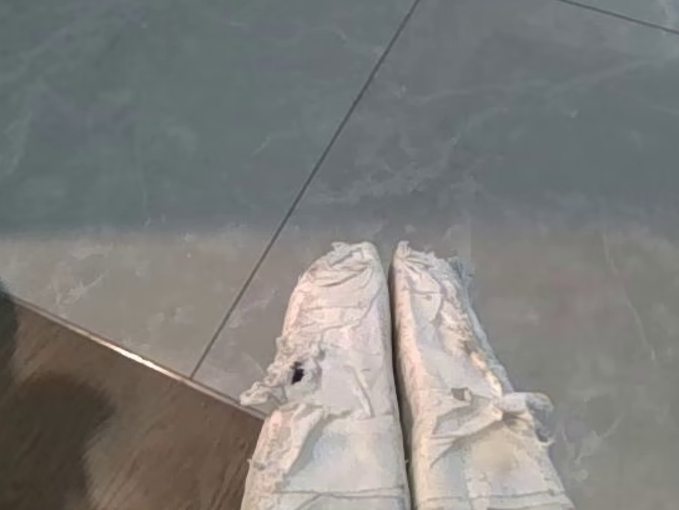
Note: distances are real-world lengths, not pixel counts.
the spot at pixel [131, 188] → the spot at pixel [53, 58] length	231 mm.
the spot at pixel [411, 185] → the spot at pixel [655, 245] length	257 mm.
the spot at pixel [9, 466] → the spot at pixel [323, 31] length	612 mm.
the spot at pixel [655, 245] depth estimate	823 mm.
